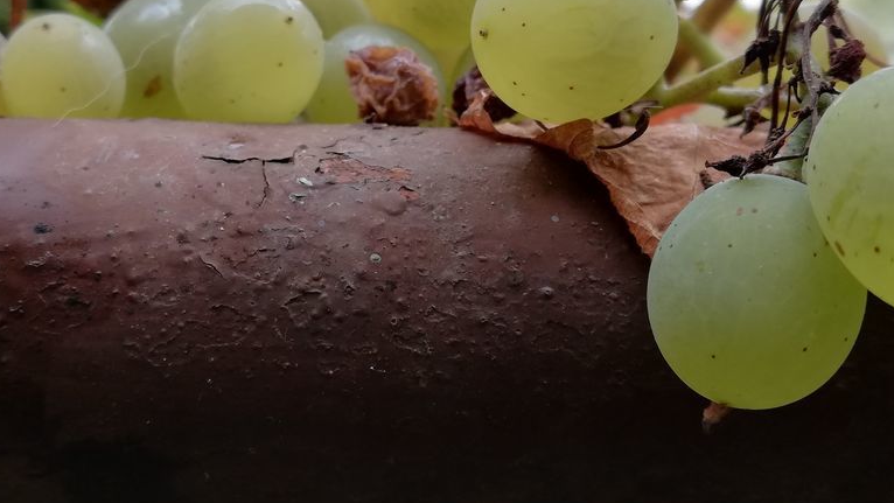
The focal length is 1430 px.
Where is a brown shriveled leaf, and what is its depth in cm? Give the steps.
Position in the image: (636, 165)
Opposite edges: (462, 125), (719, 176)
Span in the image = √((719 − 462)² + (176 − 125)²) = 262 px
Real span ≈ 2.1 cm
Depth = focal length × real span ÷ span in the image = 1430 × 2.1 ÷ 262 = 11.5 cm
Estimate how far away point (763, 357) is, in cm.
9.7
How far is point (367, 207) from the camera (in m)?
0.111
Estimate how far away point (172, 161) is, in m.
0.113
